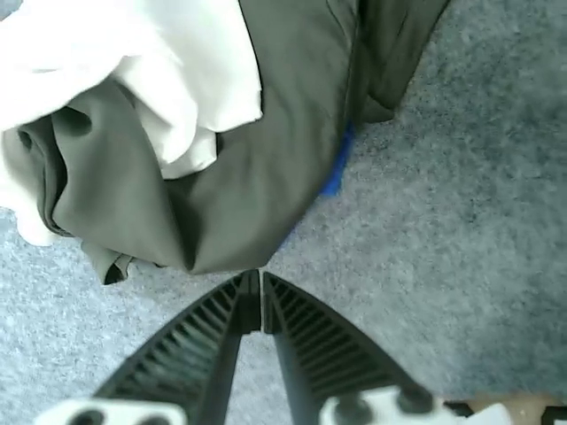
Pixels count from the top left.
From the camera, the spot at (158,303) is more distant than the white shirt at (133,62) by 4 inches.
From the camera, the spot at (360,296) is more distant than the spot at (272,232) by 2 inches.
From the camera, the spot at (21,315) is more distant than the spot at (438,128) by 4 inches.
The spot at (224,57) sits 8 inches from the camera.
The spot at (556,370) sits 9 inches from the camera.
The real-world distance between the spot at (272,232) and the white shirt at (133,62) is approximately 4 inches.
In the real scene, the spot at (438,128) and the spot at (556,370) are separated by 6 inches, point to point.
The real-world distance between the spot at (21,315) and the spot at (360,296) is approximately 11 inches.
